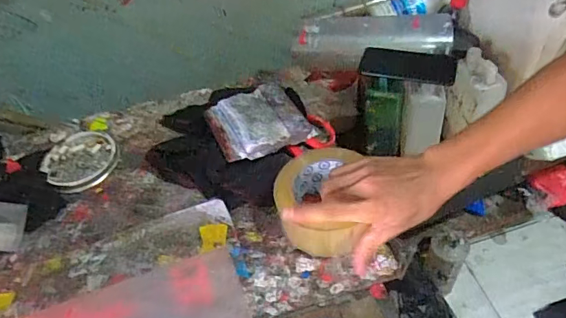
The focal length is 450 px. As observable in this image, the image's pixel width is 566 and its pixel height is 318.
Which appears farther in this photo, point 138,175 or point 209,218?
point 138,175

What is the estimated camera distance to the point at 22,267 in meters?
0.523

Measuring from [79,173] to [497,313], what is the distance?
96.4cm

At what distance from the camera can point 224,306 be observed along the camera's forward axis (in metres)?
0.438

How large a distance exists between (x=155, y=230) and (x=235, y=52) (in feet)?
2.078

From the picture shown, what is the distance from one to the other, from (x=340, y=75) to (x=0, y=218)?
53.6 cm

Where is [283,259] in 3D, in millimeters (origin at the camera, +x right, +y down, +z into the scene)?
(1, 110, 486)

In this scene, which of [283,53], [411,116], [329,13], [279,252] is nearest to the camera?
[279,252]

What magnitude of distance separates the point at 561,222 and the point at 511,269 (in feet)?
0.675

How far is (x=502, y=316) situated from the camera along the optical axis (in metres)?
1.036

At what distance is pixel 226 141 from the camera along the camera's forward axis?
1.887ft

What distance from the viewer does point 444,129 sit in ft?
2.787

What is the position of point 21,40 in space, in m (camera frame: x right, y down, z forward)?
(-0.508, -0.230, 0.916)

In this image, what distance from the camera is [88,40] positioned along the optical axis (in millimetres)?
947

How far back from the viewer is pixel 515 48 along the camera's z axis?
0.807 meters

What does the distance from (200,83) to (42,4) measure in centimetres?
35.8

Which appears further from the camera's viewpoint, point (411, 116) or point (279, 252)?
point (411, 116)

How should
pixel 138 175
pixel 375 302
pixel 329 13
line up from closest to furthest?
pixel 375 302
pixel 138 175
pixel 329 13

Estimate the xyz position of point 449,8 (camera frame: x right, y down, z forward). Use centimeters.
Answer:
(33.4, -30.2, 89.6)

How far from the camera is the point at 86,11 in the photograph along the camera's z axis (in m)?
0.912

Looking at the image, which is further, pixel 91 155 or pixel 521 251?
pixel 521 251

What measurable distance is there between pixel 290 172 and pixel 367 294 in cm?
15.1

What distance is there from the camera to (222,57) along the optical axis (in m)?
1.060
